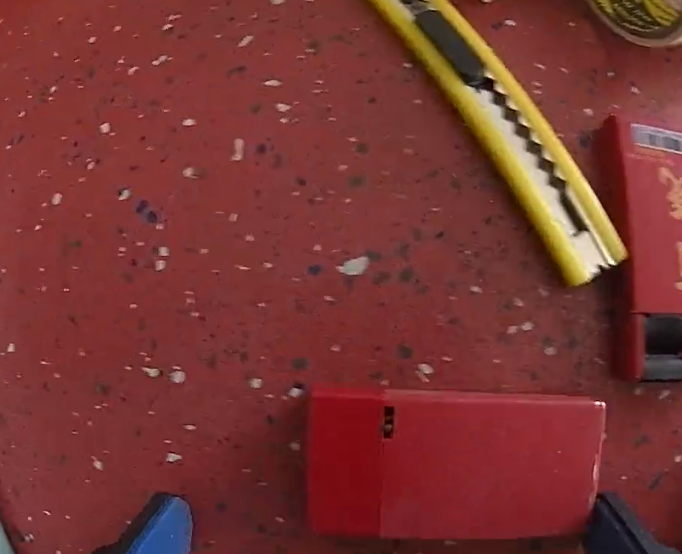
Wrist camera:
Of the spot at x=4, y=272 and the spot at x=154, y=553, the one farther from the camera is the spot at x=4, y=272.
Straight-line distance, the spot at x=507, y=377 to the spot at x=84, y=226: 128mm.
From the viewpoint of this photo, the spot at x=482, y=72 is 110mm away.
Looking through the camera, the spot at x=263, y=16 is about 128mm away.
